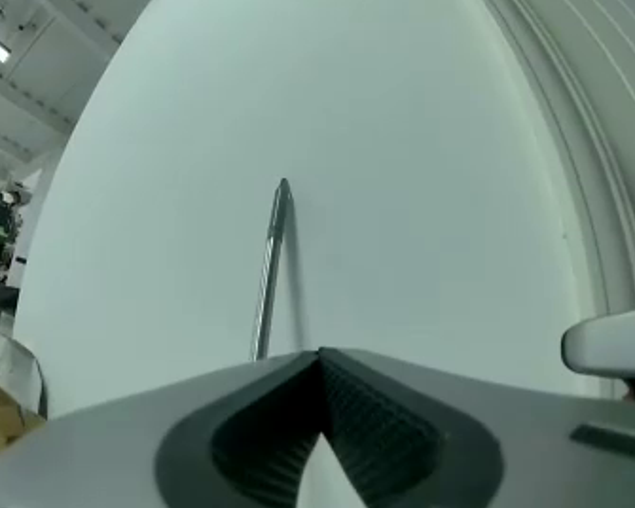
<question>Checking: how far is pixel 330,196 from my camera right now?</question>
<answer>41.5 centimeters</answer>
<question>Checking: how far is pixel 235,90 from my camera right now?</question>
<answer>56.4 centimeters</answer>
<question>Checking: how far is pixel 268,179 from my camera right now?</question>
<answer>46.4 centimeters</answer>
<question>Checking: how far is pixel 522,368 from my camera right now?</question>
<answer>28.3 centimeters</answer>
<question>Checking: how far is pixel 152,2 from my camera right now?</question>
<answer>113.6 centimeters</answer>
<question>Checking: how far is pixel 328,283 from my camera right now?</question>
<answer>38.4 centimeters</answer>
